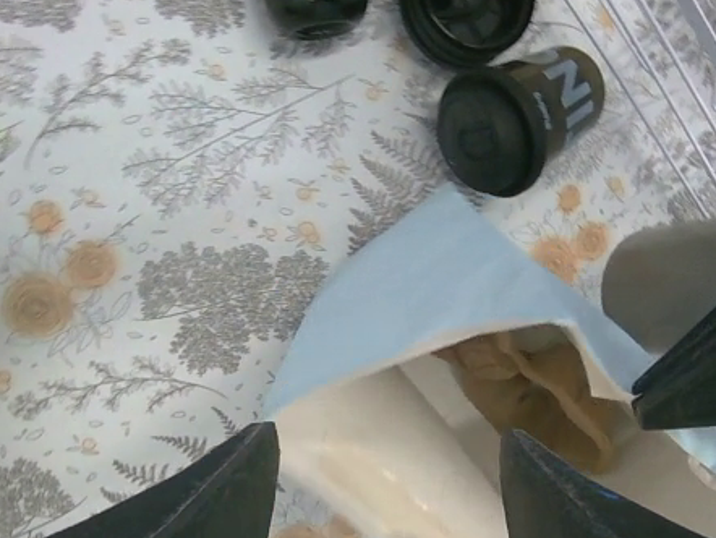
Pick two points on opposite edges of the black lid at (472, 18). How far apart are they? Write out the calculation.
Actual size ≈ 8.8 cm
Edge pixels: (404, 18), (530, 18)
Size in pixels = 530 - 404 = 126 px
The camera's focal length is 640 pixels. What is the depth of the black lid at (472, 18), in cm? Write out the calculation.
Distance = focal length · actual size / size in pixels = 640 · 8.8 / 126 = 44.7 cm
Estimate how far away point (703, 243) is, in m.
0.422
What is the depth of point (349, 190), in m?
0.450
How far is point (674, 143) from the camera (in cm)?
52.9
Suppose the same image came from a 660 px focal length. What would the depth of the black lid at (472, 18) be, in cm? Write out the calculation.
Distance = focal length · actual size / size in pixels = 660 · 8.8 / 126 = 46.1 cm
